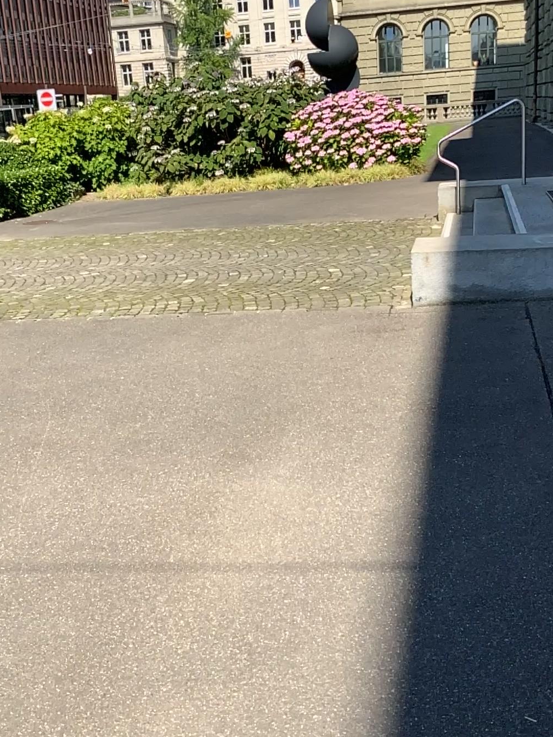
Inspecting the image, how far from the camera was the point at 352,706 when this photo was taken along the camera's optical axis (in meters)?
2.33

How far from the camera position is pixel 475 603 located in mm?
2708

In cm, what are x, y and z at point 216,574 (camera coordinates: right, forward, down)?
(-20, 304, 70)

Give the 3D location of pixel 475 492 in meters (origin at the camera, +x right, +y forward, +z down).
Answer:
(0.77, 3.43, 0.48)

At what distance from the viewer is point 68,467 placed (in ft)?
13.0

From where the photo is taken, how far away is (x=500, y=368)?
478 cm

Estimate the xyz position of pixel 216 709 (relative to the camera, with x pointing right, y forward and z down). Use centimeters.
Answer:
(-16, 236, 89)

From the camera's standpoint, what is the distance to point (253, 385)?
4938mm

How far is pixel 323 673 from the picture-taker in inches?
97.1

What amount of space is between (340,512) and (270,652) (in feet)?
2.91

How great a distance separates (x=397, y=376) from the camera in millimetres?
4818

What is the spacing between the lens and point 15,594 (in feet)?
9.80

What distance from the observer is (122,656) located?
2608 millimetres
